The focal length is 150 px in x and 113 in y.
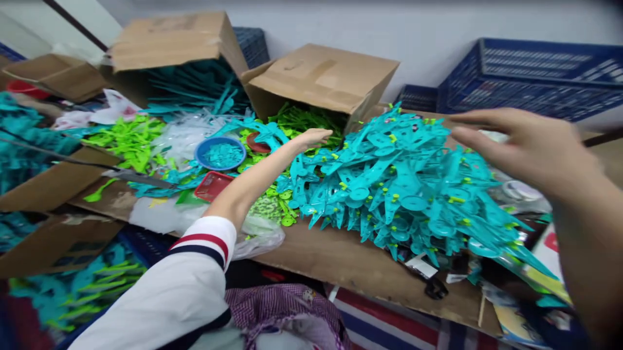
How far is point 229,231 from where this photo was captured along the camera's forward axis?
22.2 centimetres

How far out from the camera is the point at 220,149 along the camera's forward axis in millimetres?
670

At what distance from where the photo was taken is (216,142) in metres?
0.667

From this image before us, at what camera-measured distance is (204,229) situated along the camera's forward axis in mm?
209

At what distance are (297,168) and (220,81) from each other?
79.1 cm

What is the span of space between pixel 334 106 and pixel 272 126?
31.8 centimetres

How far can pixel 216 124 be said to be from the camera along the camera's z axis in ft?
2.500

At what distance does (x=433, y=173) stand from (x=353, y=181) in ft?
0.806

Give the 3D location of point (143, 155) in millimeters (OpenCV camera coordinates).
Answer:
(-796, -139, 755)

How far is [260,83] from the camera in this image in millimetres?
531

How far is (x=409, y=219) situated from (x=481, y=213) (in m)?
0.170

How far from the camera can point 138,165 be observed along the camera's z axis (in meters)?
0.742

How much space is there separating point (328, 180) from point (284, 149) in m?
0.258

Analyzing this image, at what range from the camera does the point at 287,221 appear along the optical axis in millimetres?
616

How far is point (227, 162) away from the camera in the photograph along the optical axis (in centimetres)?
67.1

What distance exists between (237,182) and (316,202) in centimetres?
30.0

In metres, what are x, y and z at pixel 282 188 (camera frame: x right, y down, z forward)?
(-0.088, 0.062, 0.613)

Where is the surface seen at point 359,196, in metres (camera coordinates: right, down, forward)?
(0.122, 0.057, 0.336)
